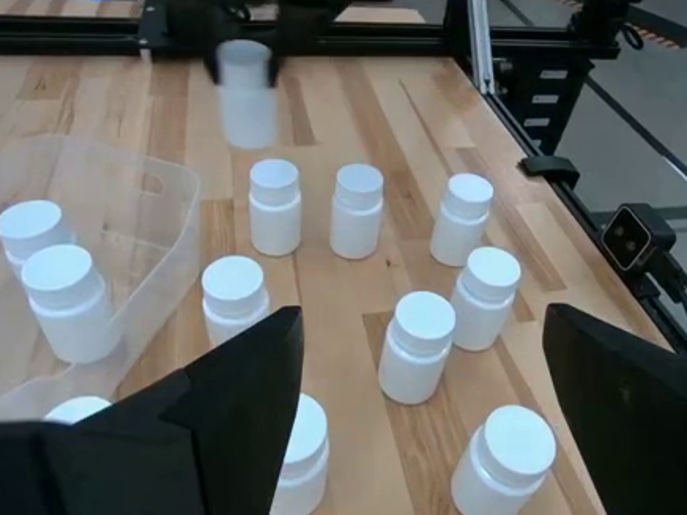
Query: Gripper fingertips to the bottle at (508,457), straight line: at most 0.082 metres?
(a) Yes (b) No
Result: (b) No
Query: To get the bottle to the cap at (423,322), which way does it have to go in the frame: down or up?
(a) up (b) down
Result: (a) up
